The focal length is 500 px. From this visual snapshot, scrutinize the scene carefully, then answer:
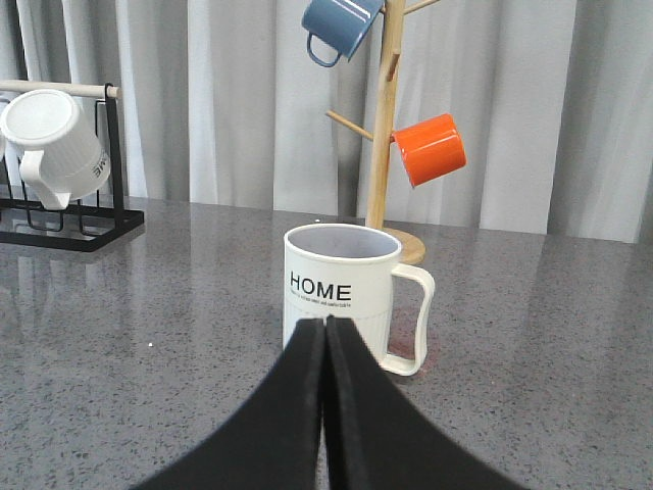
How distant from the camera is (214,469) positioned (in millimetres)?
59

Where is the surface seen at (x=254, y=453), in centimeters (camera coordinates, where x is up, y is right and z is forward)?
(-2.8, -0.9, 6.3)

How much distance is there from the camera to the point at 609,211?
71.2cm

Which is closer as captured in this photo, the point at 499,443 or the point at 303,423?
the point at 303,423

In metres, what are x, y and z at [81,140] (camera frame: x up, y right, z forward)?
(0.098, -0.257, 0.538)

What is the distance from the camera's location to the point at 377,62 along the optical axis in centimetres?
70.7

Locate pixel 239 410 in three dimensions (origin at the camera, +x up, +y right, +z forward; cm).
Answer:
(-2.7, -1.3, 7.6)

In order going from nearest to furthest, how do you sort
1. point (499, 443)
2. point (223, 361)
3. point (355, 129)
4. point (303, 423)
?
1. point (303, 423)
2. point (499, 443)
3. point (223, 361)
4. point (355, 129)

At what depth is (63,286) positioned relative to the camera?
0.482 metres

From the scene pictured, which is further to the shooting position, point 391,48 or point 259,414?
point 391,48

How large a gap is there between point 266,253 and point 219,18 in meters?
0.359

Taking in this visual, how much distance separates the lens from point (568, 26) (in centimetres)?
64.2

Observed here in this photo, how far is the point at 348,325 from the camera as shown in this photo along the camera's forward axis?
10.9 cm

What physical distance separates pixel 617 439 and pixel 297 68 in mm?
591

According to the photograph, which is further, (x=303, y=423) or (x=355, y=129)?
(x=355, y=129)

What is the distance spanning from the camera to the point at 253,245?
623mm

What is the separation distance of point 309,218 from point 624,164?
1.441ft

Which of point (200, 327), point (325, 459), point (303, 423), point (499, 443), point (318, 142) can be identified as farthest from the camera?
point (318, 142)

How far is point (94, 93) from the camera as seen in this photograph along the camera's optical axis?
1.894 ft

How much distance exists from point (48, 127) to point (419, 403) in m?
0.442

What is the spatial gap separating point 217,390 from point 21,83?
45.8 centimetres

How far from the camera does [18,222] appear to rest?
0.628 m

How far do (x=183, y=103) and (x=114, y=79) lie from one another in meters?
0.117
